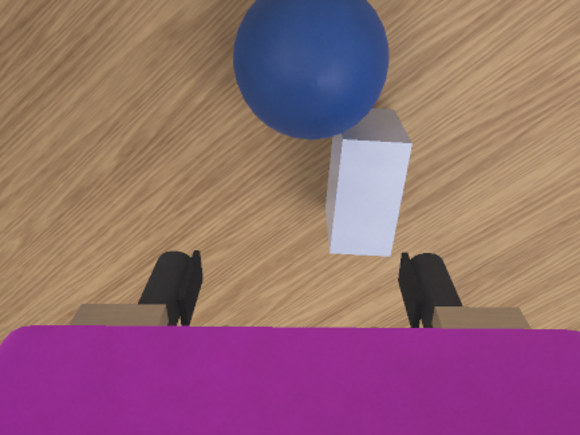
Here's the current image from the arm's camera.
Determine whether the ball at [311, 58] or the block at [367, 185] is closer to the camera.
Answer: The ball.
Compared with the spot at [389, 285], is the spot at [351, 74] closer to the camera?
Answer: Yes.
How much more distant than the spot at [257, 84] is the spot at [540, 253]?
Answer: 4.3 inches.
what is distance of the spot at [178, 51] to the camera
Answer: 9.5 inches.
